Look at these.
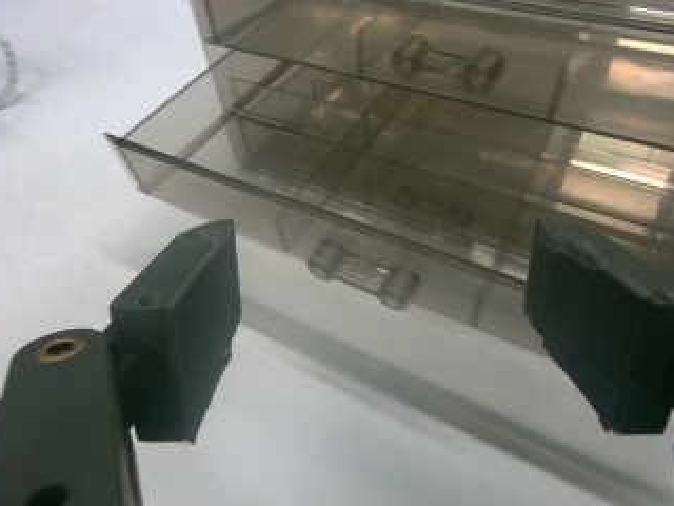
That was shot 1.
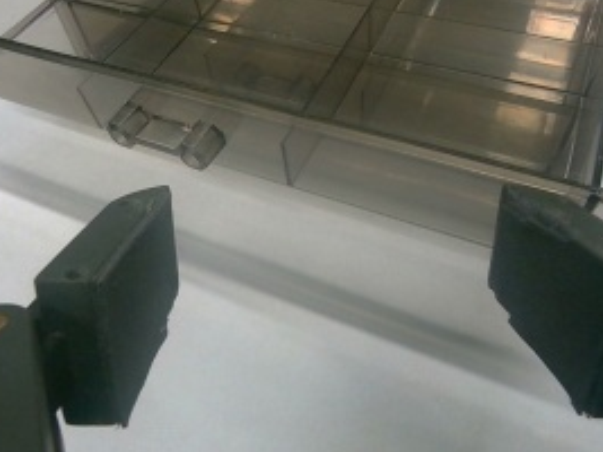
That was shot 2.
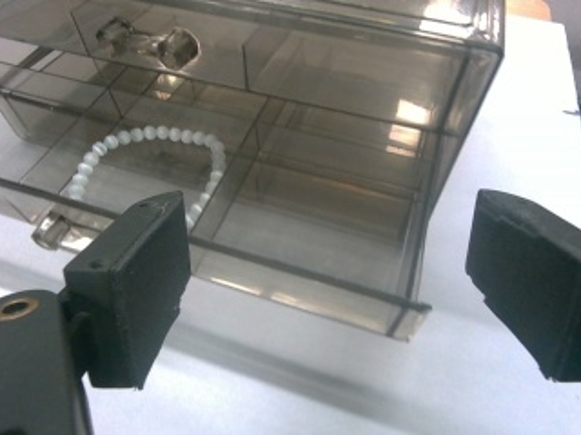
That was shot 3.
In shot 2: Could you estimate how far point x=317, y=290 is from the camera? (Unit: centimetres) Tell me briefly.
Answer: 16.3 cm from the camera.
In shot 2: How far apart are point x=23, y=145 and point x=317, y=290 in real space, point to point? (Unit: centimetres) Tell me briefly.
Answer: roughly 14.9 cm
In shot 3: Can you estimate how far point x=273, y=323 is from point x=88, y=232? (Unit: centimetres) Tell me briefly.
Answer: About 8.2 cm, straight-line.
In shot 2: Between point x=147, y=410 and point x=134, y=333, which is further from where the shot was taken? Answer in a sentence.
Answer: That's point x=147, y=410.
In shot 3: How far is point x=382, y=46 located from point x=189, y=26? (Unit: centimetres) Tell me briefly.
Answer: Roughly 6.7 cm.
